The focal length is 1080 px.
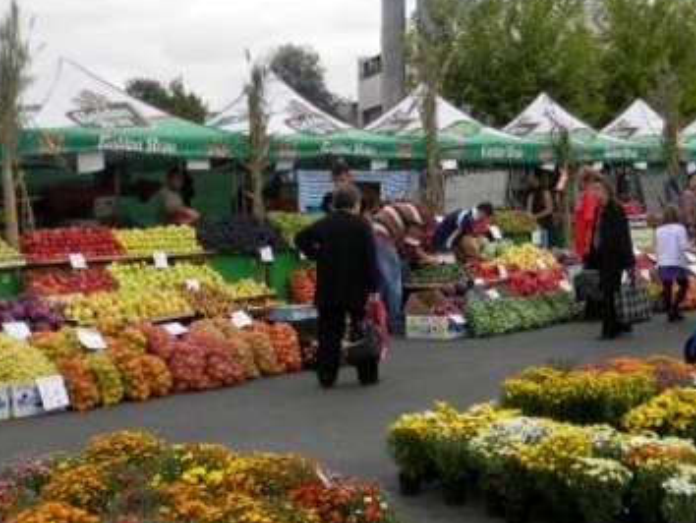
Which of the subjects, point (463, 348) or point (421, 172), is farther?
point (421, 172)

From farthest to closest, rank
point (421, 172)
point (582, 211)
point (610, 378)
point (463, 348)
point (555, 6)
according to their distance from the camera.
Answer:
point (555, 6), point (421, 172), point (582, 211), point (463, 348), point (610, 378)

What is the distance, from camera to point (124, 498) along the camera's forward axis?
500 centimetres

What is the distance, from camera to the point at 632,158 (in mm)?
23209

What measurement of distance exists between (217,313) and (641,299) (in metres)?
6.02

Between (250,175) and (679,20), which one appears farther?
(679,20)

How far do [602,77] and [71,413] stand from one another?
2766cm

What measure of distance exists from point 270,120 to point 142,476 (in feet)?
38.2

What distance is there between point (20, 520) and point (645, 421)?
13.1ft

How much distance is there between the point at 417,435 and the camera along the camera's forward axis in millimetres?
6809

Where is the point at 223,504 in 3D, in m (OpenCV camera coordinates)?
(-0.56, 1.09, 4.81)

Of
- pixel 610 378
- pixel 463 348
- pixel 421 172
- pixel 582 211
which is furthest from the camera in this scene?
pixel 421 172

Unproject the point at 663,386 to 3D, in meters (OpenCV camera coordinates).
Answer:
(2.20, 0.87, 7.46)

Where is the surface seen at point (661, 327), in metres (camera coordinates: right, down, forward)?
(4.31, 0.91, 14.74)

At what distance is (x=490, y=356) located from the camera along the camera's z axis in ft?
41.2

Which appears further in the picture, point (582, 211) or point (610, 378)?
point (582, 211)

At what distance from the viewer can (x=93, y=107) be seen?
14.1 meters

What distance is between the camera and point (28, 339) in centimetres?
1076

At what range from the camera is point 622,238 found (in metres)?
13.7

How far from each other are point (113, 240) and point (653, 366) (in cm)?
737

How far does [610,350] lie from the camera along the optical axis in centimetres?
1268

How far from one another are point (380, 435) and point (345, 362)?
2.78 m

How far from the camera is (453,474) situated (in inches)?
260
